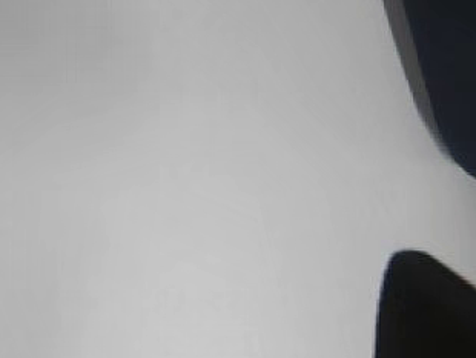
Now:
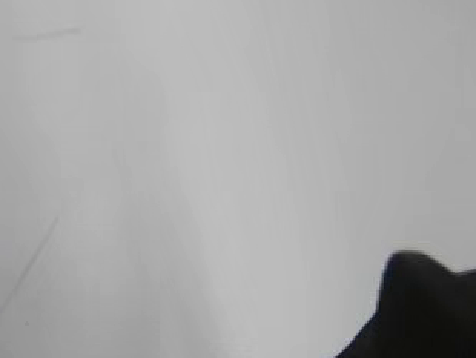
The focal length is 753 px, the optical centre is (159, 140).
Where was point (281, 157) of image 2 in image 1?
[197, 329]
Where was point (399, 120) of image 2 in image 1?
[302, 290]
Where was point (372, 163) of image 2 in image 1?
[276, 332]
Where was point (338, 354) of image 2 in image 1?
out of view
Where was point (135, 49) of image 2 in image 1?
[62, 228]
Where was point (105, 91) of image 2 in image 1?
[35, 271]
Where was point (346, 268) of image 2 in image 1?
out of view
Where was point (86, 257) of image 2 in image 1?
out of view
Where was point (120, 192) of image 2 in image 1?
out of view
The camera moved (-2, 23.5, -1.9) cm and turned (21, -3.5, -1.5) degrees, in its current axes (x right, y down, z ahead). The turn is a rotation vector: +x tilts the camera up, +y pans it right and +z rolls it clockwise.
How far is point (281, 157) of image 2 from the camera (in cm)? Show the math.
In image 1: (197, 329)
Lens distortion: small
Corrected for the turn = (197, 329) rotated by (-21, 3.5, 1.5) degrees = (245, 673)
Shift in y = 673 - 157 = 516 px
Pixels from centre = 673 - 140 = 533 px
Depth = (focal length * move down - pixels from centre * move ahead) / shift = (753 * 23.5 - 533 * (-1.9)) / 516 = (17695.5 - (-1012.7)) / 516 = 18708.2 / 516 = 36.3 cm
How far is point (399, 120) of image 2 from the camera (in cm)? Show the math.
In image 1: (302, 290)
Lens distortion: small
Corrected for the turn = (302, 290) rotated by (-21, 3.5, 1.5) degrees = (369, 626)
Shift in y = 626 - 120 = 506 px
Pixels from centre = 626 - 140 = 486 px
Depth = (focal length * move down - pixels from centre * move ahead) / shift = (753 * 23.5 - 486 * (-1.9)) / 506 = (17695.5 - (-923.4)) / 506 = 18618.9 / 506 = 36.8 cm
